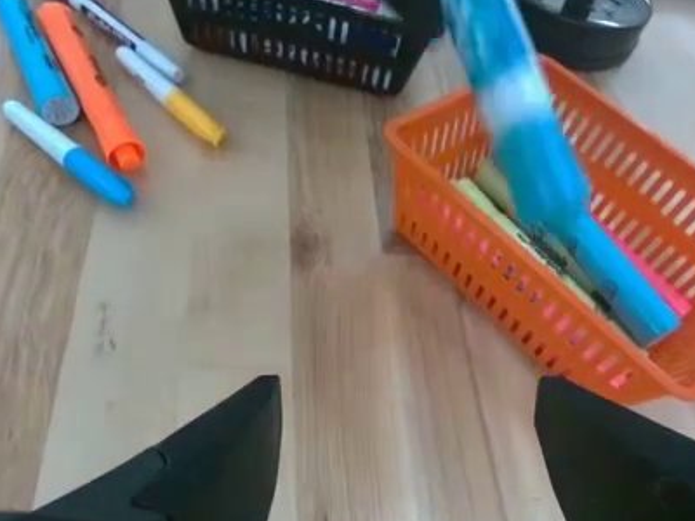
Operator: For alignment with the blue marker at column 51, row 92, is a left correction of the hand required? Reply YES or NO.
Robot: YES
Operator: remaining fingertip advance to the white-capped marker at column 105, row 183? Roughly is fine. Reply in plain English.
Robot: 154 mm from the fingertips.
Operator: Looking at this wrist-camera photo, should the end effector go up or down to be pointed right at the blue marker at column 51, row 92? Reply in plain English.
Robot: Up from the camera's view.
Operator: Which horizontal and vertical shift centers the end effector on the white-capped marker at column 105, row 183? Roughly is fine. Reply in plain English.
Robot: Move the gripper 122 mm left and 16 mm up.
Operator: Along the gripper's forward direction, how far do the fingertips have left to the blue marker at column 51, row 92? Roughly is fine. Reply in plain English.
Robot: 188 mm from the fingertips.
